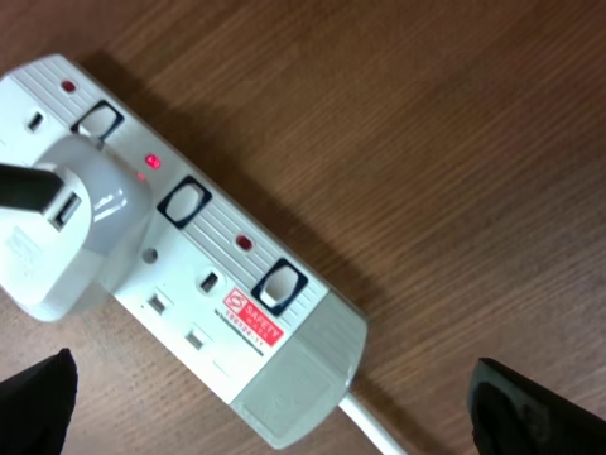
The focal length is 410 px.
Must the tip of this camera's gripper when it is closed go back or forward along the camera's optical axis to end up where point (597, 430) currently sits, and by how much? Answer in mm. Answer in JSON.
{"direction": "back", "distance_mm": 29}

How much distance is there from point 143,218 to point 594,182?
18.1 cm

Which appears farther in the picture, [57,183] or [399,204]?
[399,204]

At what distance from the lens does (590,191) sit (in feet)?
0.576

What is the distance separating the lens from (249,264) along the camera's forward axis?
168 millimetres

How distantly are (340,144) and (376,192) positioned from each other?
0.027m

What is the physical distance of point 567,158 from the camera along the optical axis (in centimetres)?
17.6

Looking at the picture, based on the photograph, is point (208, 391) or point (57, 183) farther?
point (208, 391)

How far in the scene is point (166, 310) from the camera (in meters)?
0.169

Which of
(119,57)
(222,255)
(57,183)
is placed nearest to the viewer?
(57,183)

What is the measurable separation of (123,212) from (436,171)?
12.9 cm

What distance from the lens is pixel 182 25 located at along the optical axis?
0.627ft

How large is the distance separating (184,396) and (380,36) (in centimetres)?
19.1

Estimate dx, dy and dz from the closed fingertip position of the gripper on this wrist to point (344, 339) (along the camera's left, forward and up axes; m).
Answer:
(-0.024, 0.073, -0.011)

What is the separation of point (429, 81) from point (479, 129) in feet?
0.096

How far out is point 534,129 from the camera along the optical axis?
6.96 inches

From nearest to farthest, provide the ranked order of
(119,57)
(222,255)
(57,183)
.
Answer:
(57,183) < (222,255) < (119,57)

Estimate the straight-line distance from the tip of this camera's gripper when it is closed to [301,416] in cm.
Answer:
8.6

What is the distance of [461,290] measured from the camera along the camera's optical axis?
18.2 cm

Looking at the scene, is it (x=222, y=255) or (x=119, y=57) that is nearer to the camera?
(x=222, y=255)

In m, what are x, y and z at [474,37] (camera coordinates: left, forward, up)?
(-0.072, 0.178, 0.081)

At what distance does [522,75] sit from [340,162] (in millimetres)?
83

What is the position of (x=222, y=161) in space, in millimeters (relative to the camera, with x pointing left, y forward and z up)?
(38, 191, 31)

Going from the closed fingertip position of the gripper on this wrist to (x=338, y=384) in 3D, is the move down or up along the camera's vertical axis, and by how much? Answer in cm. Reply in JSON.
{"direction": "down", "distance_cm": 2.9}

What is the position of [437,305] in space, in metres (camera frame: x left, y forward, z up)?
(-0.058, 0.183, -0.034)

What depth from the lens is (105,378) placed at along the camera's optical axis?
0.658 ft

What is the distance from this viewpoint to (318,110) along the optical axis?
18.6 cm
